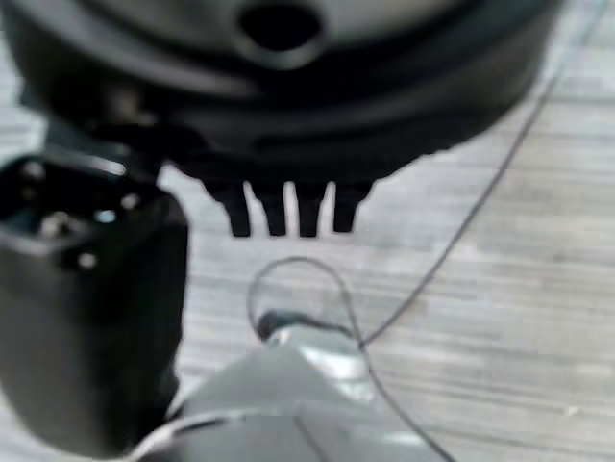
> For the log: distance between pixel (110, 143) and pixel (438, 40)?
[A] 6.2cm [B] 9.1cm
[A] 6.2cm
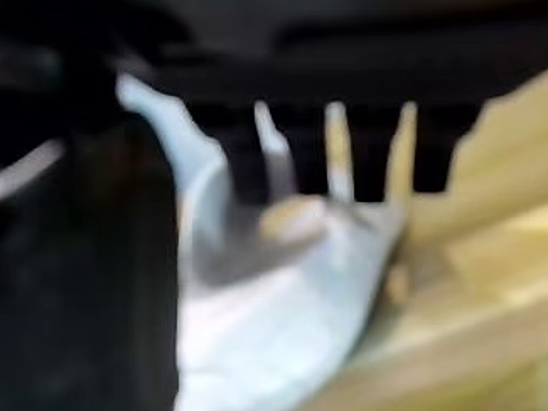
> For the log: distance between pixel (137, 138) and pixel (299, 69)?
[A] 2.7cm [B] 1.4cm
[A] 2.7cm
